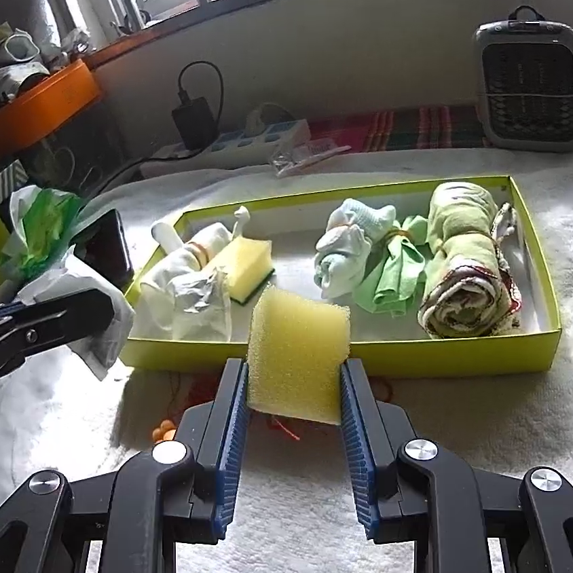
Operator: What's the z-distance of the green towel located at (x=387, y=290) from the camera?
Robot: 23.7 centimeters.
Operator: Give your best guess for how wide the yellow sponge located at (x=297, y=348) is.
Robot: 2.8 centimeters.
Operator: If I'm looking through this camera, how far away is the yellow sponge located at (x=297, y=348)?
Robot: 11.7 centimeters.
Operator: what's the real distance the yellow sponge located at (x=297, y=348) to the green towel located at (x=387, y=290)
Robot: 13.3 centimeters.
